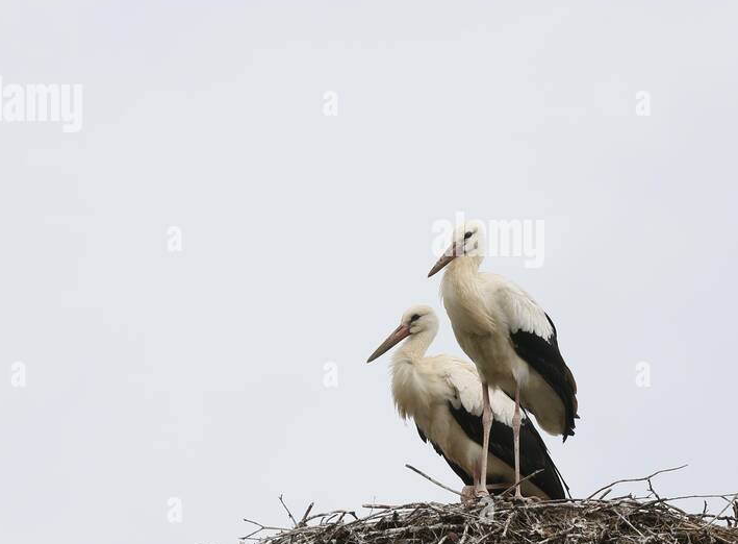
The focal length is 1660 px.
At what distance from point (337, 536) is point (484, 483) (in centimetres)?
184

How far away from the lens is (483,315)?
819cm

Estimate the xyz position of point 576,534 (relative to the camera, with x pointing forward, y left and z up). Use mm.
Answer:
(6519, -816, -1034)

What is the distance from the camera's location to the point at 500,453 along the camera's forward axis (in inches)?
339

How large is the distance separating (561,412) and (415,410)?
76 cm

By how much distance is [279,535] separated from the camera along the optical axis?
22.9 ft

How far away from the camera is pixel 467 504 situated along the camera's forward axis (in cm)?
682

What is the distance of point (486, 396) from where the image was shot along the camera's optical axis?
855 centimetres

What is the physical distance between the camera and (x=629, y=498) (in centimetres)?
689

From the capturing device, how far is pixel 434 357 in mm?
8806

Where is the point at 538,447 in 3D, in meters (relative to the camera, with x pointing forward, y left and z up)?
(8.68, -0.89, -0.92)

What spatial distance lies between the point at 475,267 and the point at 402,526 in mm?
1997

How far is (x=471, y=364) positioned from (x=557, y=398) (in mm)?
530

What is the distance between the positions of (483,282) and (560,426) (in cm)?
97

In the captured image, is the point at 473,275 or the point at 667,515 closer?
the point at 667,515

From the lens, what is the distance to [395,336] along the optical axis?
8697 millimetres

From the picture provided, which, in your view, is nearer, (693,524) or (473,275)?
(693,524)

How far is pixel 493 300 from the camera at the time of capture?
826 centimetres

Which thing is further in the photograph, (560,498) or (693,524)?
(560,498)

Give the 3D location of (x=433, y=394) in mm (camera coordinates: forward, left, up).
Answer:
(8617, -334, -635)

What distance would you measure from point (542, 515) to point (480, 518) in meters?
0.31
